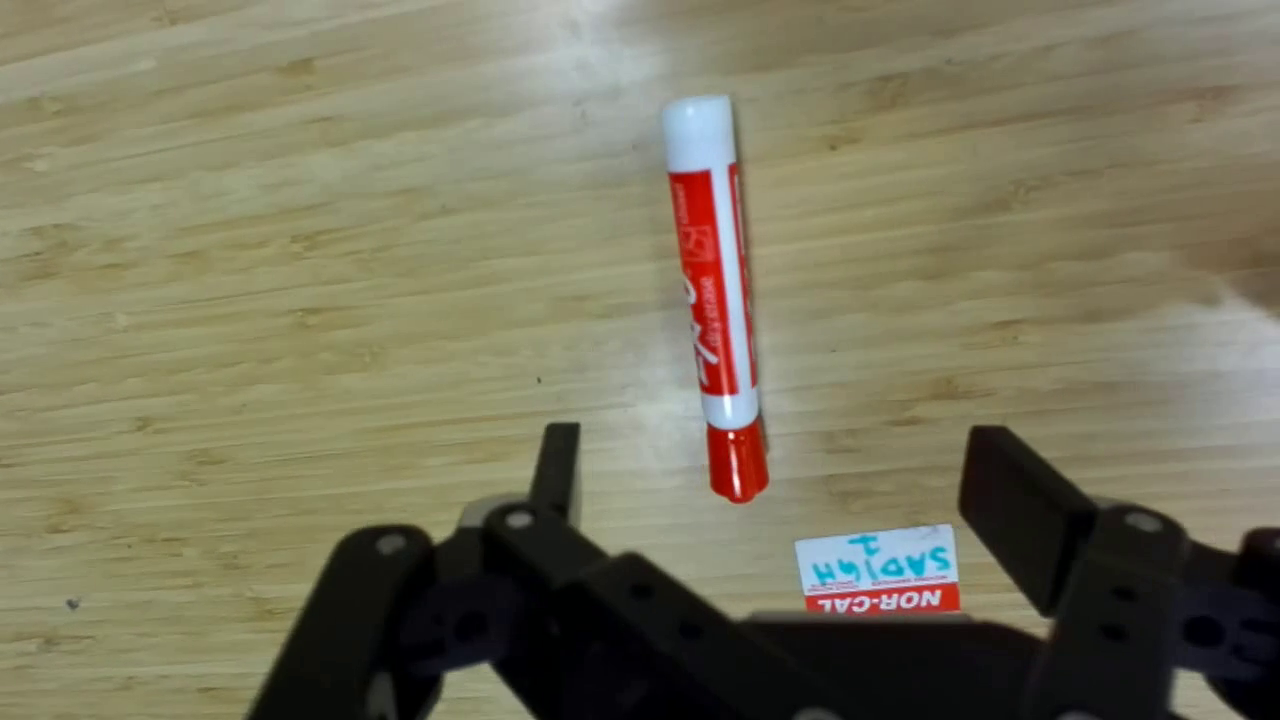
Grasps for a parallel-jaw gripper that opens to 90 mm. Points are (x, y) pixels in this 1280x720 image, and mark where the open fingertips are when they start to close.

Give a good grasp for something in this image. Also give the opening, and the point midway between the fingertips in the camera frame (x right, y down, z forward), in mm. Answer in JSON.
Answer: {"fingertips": [[656, 317], [790, 305]], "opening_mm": 40, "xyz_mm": [24, -16, 219]}

